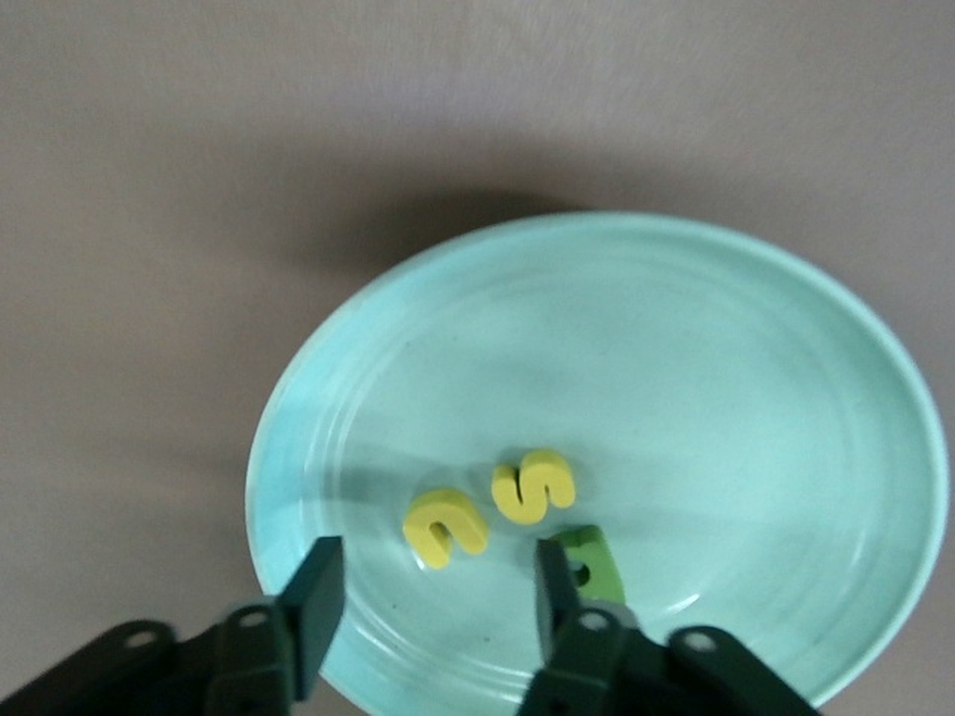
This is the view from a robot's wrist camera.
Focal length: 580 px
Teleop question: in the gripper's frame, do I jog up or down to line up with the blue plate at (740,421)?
You'd move up.
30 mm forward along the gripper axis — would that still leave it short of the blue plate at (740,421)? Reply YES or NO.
NO
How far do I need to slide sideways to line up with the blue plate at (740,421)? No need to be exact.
That's 0.09 m right.
